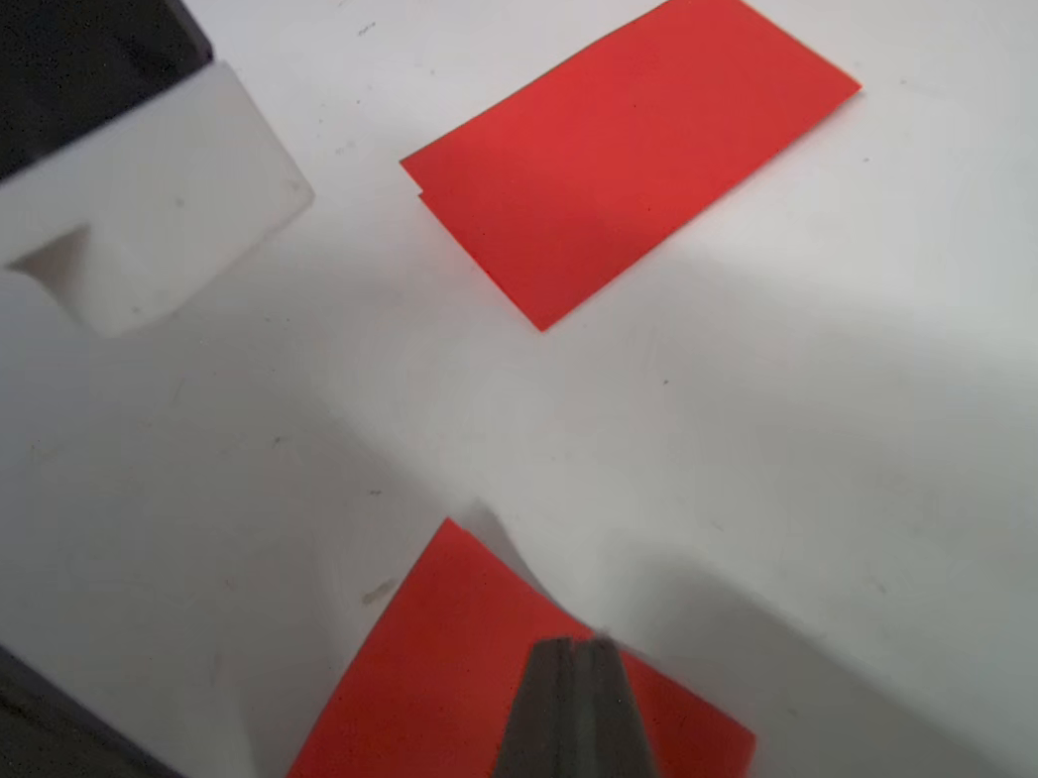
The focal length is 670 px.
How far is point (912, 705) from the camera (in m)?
0.12
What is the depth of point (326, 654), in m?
0.14
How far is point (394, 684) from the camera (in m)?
0.13
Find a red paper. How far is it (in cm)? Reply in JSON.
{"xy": [621, 143], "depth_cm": 22.2}
